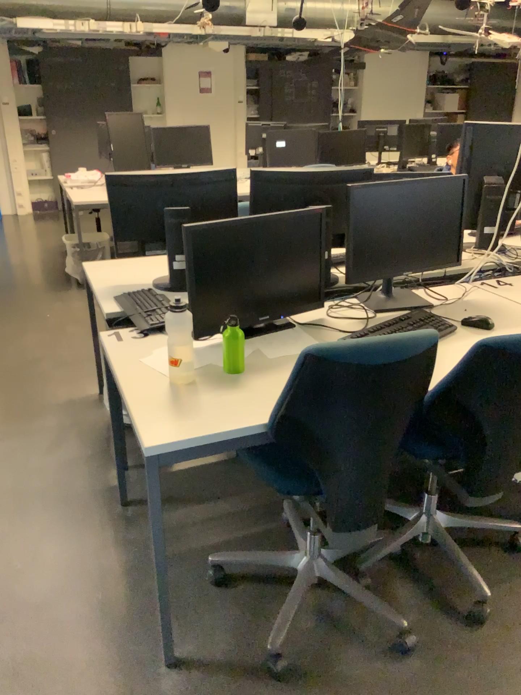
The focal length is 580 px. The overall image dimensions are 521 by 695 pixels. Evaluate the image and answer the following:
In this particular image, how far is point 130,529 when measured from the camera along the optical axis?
2.15 metres

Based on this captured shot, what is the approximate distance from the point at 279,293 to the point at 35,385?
1.83 m

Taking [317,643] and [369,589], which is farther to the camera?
[369,589]

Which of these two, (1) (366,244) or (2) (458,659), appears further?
(1) (366,244)

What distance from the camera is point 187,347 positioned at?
5.77 feet

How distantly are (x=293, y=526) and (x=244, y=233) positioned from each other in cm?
100

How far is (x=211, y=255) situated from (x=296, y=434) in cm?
72

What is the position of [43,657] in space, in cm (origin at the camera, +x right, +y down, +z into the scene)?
(-62, 91, 167)

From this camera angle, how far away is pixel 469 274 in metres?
2.61

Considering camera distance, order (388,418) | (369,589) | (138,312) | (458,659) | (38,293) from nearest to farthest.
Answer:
(388,418)
(458,659)
(369,589)
(138,312)
(38,293)

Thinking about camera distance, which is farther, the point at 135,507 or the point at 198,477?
the point at 198,477

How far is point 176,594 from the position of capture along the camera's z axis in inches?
73.5

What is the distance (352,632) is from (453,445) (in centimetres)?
64

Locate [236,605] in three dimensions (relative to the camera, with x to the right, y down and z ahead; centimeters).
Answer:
(-7, 84, 183)

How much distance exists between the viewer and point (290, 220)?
201 centimetres

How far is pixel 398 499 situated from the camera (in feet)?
7.43

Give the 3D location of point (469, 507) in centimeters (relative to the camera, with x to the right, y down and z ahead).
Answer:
(69, 55, 190)

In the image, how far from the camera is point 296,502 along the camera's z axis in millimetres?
2051

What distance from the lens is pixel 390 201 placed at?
2162 millimetres

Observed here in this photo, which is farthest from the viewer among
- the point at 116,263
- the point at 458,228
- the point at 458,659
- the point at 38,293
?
the point at 38,293

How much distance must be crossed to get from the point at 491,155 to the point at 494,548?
192 cm

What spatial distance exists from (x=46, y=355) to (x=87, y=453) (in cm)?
123

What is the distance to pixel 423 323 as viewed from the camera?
2145 millimetres
